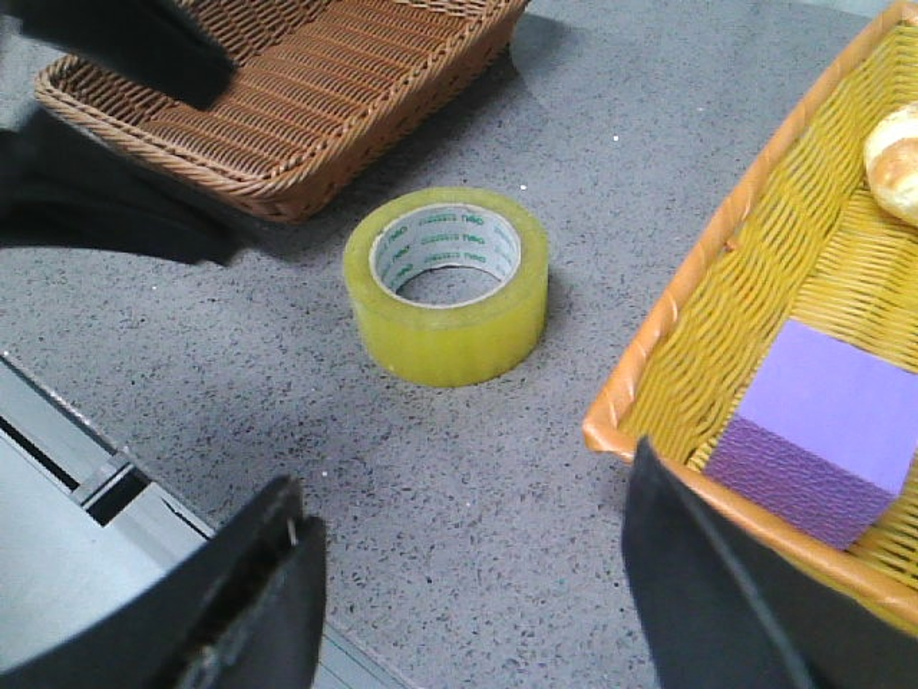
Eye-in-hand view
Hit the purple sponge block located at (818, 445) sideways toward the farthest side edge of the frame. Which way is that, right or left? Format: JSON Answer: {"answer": "left"}
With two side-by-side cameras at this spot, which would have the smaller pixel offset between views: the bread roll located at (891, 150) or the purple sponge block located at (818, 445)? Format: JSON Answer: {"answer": "the bread roll"}
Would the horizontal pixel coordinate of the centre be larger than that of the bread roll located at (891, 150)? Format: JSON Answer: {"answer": "no"}
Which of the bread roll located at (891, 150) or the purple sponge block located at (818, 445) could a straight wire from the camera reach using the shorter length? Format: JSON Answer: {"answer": "the purple sponge block"}
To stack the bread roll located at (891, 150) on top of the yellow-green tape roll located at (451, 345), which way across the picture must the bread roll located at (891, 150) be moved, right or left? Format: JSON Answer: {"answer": "left"}
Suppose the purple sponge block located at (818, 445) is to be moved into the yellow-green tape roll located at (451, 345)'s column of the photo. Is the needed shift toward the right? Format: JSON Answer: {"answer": "no"}
